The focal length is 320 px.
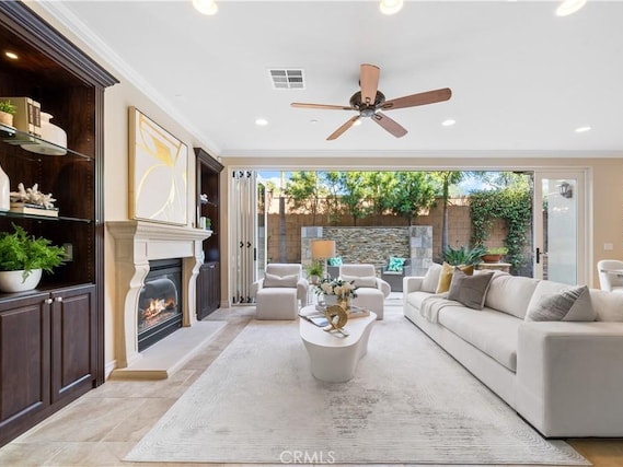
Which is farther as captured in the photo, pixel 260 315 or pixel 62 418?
pixel 260 315

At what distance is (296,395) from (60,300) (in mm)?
1691

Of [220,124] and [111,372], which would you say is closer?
[111,372]

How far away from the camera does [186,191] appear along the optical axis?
4086 mm

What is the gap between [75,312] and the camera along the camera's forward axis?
2.29 metres

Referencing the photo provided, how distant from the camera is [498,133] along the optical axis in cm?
446

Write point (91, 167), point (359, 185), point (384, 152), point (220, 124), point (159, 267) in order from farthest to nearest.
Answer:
1. point (359, 185)
2. point (384, 152)
3. point (220, 124)
4. point (159, 267)
5. point (91, 167)

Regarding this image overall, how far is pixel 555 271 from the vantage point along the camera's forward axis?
17.7 feet

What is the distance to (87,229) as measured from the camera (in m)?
2.51

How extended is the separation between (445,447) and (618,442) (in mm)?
1003

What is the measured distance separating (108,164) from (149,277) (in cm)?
123

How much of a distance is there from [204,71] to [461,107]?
9.00ft

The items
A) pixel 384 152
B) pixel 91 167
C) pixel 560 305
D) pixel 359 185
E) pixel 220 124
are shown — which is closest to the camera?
pixel 560 305

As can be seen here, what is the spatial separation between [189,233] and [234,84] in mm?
1715

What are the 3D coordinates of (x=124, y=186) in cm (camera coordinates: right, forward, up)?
(-166, 294, 42)

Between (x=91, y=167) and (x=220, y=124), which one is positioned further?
(x=220, y=124)

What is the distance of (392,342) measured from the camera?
11.5 feet

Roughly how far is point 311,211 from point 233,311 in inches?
129

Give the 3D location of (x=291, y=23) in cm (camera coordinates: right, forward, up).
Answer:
(-13, 223, 145)

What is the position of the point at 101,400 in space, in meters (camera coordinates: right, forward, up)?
(-1.48, 2.33, -1.18)

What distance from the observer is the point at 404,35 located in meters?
2.30

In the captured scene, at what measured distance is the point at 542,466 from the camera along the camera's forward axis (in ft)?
5.15

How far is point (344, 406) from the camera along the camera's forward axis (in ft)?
6.96
